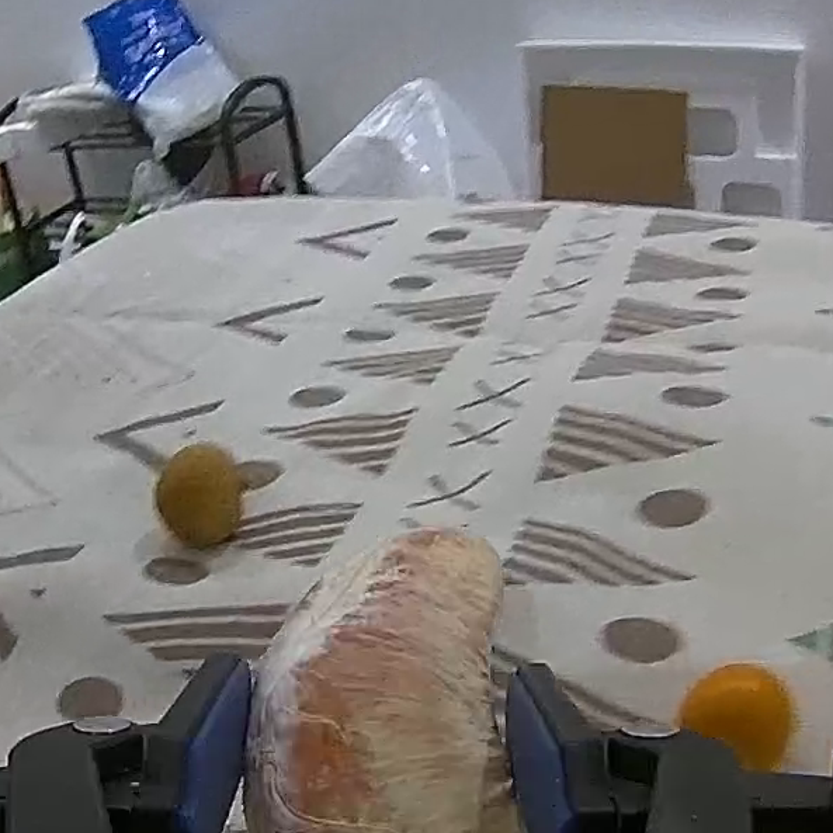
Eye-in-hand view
Operator: On a slide of this picture viewed from its printed side, which way from the small yellow-green fruit at pixel (201, 493) is the small orange at pixel (740, 703), right or left?
Robot: Right
Operator: To approach the small yellow-green fruit at pixel (201, 493) from the side facing the small orange at pixel (740, 703), do I come in from the left or right, in the camera view?
Robot: Right
Operator: Someone says the small yellow-green fruit at pixel (201, 493) is farther from the camera than the small orange at pixel (740, 703). Are they right?
Robot: Yes
